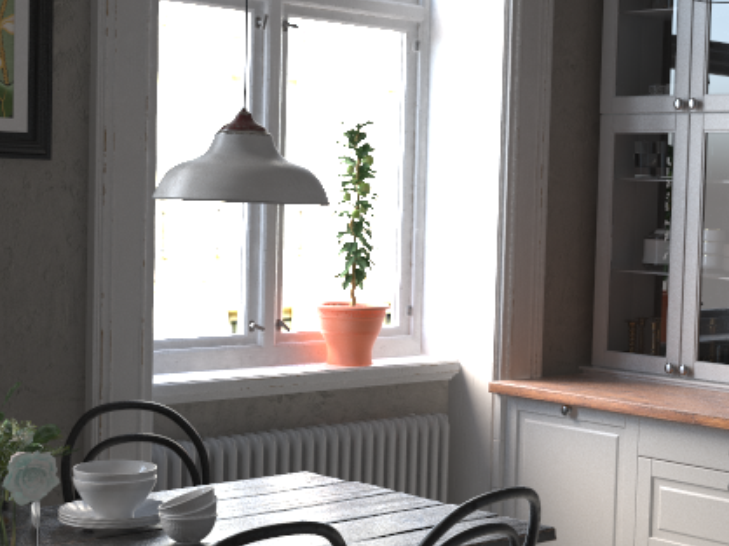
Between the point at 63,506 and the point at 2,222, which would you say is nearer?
the point at 63,506

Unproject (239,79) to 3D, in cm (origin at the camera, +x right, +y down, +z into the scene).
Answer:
(-73, -115, 936)

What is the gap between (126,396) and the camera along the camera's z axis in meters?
4.30

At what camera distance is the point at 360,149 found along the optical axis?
5152 mm

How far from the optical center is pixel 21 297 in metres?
4.12

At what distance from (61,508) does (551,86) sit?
2.59 meters

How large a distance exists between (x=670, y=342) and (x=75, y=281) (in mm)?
2081

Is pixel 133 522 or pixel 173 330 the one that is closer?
pixel 133 522

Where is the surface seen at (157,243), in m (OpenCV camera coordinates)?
(-1.18, -0.17, 9.06)

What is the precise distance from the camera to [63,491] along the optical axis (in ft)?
13.0

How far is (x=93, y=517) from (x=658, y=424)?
1.93m

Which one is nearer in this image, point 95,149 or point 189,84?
point 95,149

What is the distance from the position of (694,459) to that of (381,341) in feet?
4.23

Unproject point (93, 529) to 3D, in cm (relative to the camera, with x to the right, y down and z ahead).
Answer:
(-58, 55, 338)

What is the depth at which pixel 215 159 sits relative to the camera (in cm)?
330

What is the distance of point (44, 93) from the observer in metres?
4.10

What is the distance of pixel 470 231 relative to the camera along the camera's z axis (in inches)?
210

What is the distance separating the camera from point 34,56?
409cm

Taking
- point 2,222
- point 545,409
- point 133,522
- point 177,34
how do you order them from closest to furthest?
point 133,522, point 2,222, point 545,409, point 177,34

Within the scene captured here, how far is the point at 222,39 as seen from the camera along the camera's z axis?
365 inches

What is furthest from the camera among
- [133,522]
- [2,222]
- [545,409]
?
[545,409]

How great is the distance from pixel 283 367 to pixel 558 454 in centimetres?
94

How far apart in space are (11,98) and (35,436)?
1.37 meters
